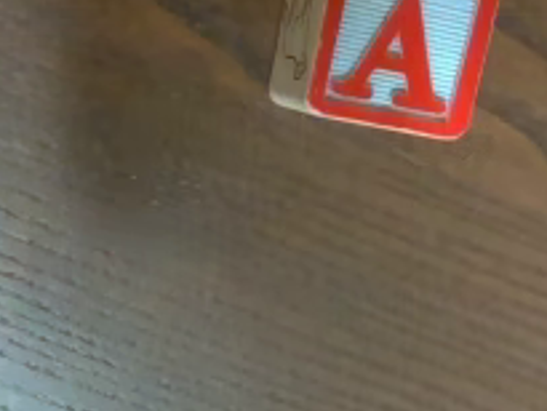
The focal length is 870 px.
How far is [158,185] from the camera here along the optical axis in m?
0.176

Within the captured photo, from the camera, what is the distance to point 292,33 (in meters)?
0.164

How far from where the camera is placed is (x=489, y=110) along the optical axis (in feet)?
0.620

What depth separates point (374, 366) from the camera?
0.194m

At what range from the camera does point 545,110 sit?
19.2 centimetres

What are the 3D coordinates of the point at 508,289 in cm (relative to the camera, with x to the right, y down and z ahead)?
(5.1, 1.9, 19.8)

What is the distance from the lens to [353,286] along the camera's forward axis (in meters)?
0.190

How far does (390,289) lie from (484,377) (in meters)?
0.032

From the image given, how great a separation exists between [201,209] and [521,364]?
0.269 feet

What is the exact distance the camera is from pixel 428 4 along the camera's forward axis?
151mm

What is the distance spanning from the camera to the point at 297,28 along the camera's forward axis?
0.161 m

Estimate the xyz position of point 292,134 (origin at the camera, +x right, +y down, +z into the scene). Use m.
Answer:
(0.003, -0.014, 0.180)

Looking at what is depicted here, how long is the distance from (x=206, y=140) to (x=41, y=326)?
52 millimetres

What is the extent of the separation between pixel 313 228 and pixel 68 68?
2.37 inches

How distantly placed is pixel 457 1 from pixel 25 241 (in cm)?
9.3

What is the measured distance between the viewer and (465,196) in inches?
7.54

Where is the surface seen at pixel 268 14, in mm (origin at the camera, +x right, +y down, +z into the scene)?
(-2, -37, 175)

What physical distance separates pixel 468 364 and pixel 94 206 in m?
0.091
